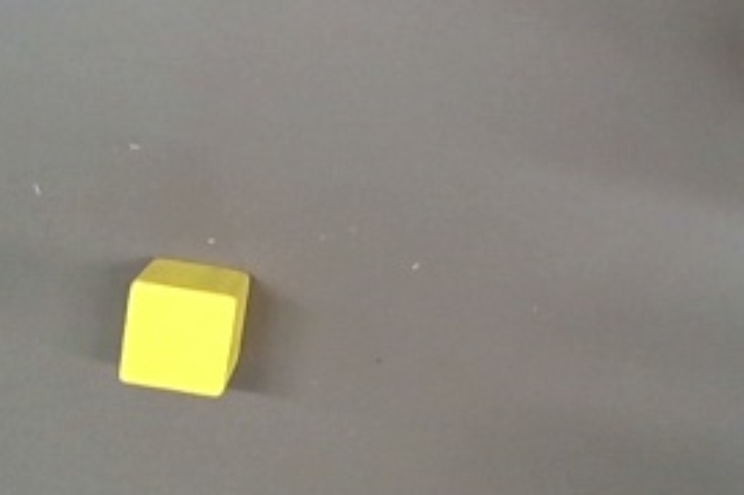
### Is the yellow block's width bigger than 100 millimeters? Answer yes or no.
No.

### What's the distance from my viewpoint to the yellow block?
It's about 494 millimeters away.

